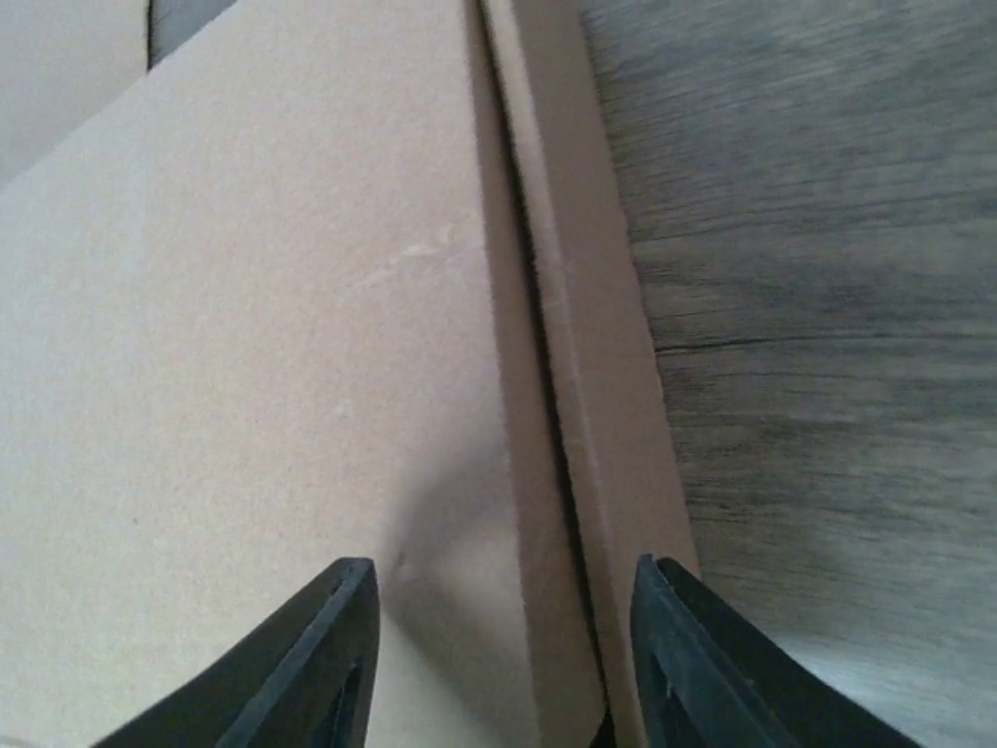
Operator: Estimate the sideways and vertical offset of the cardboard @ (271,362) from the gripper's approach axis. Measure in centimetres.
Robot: left 4.7, up 2.2
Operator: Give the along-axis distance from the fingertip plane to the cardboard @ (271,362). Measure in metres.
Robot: 0.040
